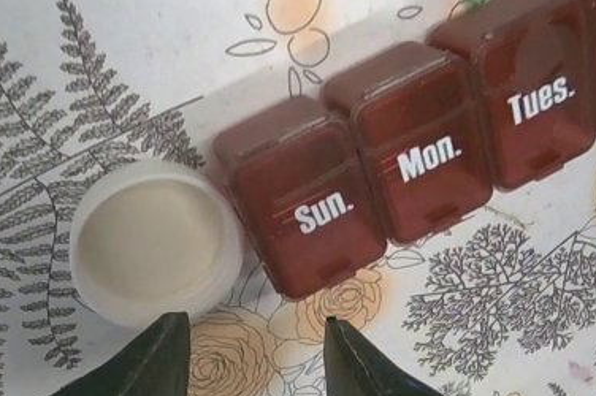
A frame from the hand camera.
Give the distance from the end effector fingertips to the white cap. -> About 1.3 inches from the white cap.
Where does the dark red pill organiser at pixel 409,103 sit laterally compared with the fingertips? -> About 1.2 inches to the right, I think.
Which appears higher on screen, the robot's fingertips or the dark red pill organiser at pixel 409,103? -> The dark red pill organiser at pixel 409,103 is higher in the image.
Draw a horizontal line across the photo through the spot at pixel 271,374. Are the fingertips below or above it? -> In the photo, the fingertips are above the spot at pixel 271,374.
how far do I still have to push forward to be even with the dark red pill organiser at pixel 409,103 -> Something like 1.0 inches.
